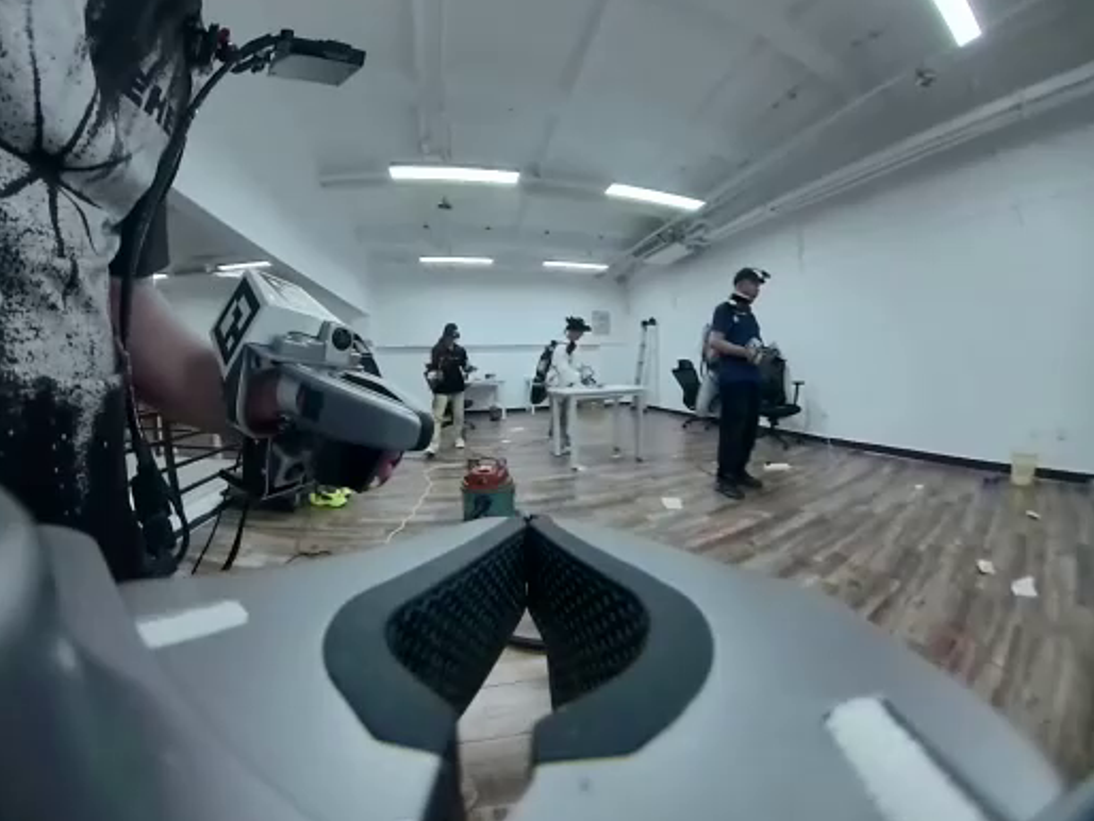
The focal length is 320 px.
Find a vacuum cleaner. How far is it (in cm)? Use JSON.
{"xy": [484, 492], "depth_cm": 171.3}
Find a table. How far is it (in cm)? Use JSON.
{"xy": [573, 396], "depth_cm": 300.3}
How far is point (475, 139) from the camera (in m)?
3.33
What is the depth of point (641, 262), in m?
5.52
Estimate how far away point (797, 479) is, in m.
2.26
